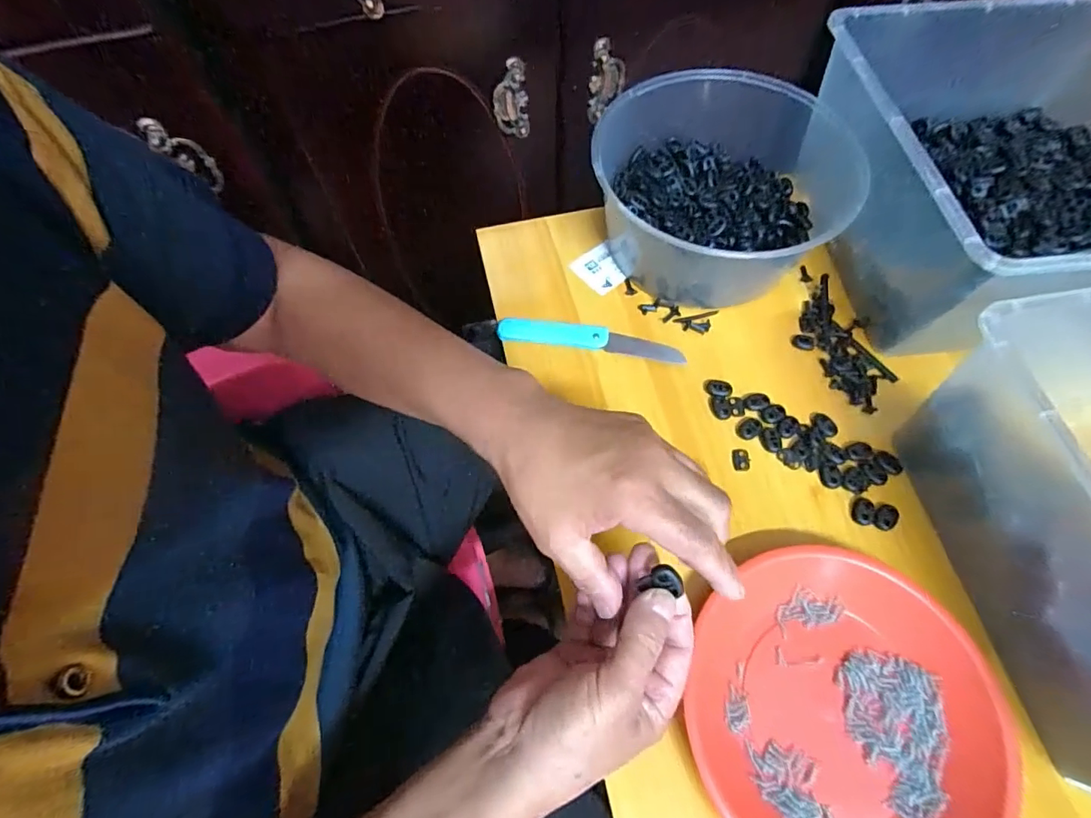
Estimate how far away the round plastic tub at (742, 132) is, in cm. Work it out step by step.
Endpoints: (594, 176), (870, 176)
Physical size ≈ 26.5 cm
Size in the image = 870 − 594 = 276 px
Focal length ≈ 500 px
Distance = focal length × physical size ÷ size in the image = 500 × 26.5 ÷ 276 = 48.0 cm
